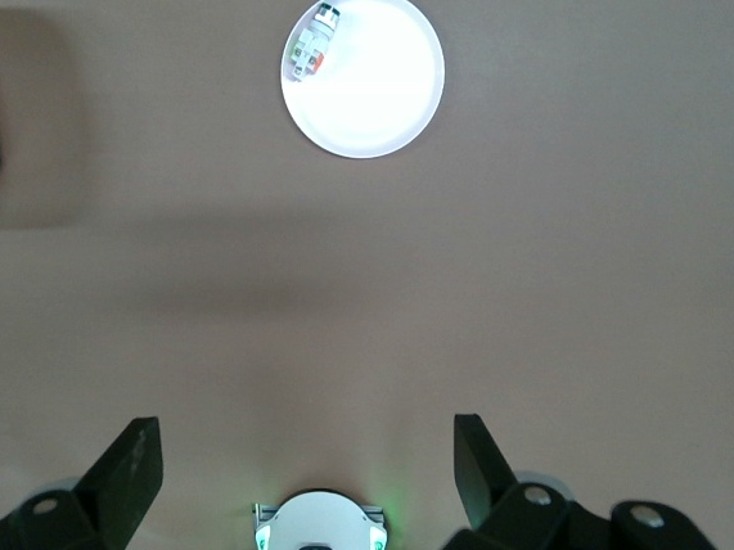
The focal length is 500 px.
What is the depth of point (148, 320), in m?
0.65
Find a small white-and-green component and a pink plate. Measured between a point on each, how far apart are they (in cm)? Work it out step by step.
Small white-and-green component: at (313, 43), depth ≈ 54.0 cm
Pink plate: at (375, 88), depth ≈ 57.9 cm
Gap across the image ≈ 8.0 cm
Depth gap = 57.9 - 54.0 = 3.9 cm
Distance = sqrt(gap across the image^2 + depth gap^2) = sqrt(8.0^2 + 3.9^2) = 8.9 cm
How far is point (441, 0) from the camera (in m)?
0.56
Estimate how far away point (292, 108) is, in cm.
58.0
